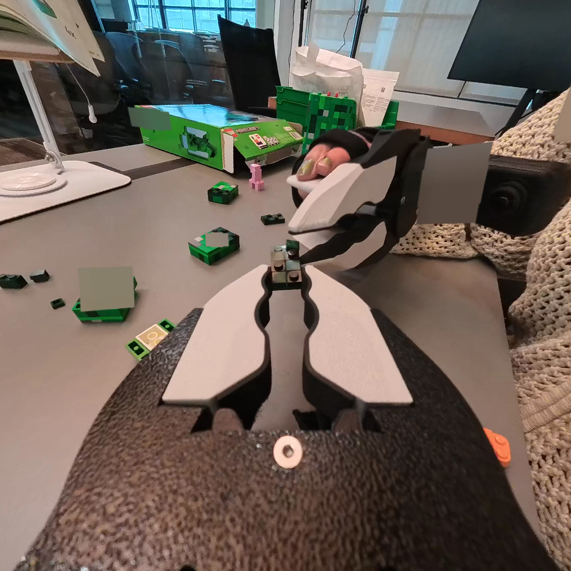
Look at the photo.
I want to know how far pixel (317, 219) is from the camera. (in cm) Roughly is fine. 13 centimetres.
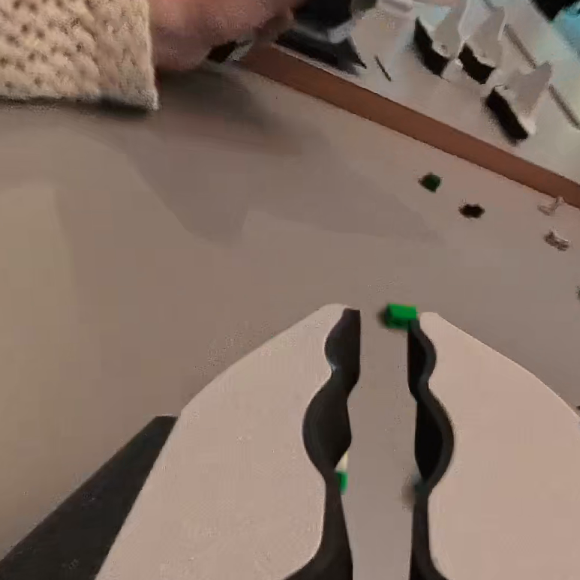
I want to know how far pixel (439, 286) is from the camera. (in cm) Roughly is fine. 34 centimetres.
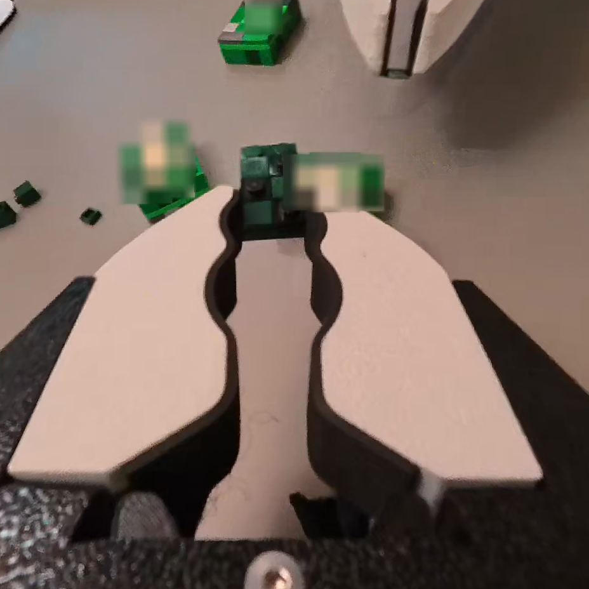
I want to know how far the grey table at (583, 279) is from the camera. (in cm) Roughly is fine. 18 centimetres.
